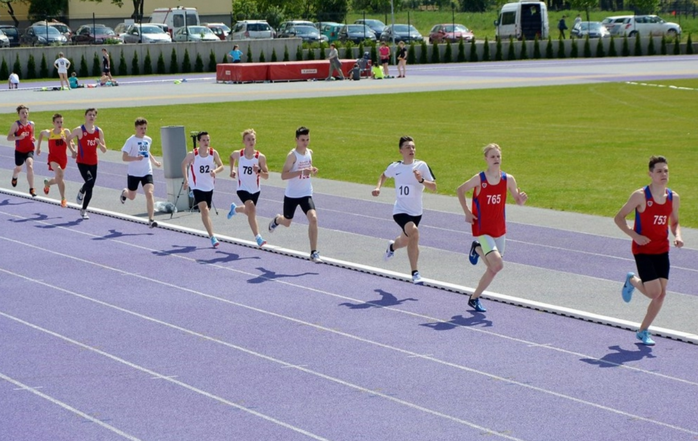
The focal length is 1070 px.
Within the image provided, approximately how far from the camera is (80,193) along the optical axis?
60.5ft

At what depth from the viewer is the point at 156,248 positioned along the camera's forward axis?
50.5ft

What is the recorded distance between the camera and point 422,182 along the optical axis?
12.7 meters

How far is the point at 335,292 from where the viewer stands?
12539mm

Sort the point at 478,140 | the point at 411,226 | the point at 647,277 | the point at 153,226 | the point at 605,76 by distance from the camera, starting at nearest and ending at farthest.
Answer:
the point at 647,277, the point at 411,226, the point at 153,226, the point at 478,140, the point at 605,76

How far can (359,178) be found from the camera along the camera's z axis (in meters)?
22.1

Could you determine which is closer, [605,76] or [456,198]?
[456,198]

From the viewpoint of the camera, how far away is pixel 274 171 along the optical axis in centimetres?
2345

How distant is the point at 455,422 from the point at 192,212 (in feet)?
37.5

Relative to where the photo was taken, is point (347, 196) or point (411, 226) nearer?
point (411, 226)

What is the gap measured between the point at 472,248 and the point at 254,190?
4682mm

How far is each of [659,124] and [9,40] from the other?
4327 centimetres

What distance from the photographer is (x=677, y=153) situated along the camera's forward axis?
2459 cm

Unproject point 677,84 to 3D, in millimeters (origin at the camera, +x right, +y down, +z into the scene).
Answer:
(13791, -5708, 44969)

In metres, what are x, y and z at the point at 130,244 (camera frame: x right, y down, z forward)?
(-3.21, 0.35, 15.74)

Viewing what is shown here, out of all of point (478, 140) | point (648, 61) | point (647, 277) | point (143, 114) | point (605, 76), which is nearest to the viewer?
point (647, 277)

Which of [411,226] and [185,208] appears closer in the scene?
[411,226]

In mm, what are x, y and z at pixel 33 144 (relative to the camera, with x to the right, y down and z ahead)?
(-6023, -1455, 20453)

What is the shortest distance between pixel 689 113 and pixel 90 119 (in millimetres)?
21948

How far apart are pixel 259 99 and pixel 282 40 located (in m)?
20.2

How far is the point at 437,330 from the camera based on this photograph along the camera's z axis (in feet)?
35.3

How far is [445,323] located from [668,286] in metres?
3.16

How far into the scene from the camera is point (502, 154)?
2556cm
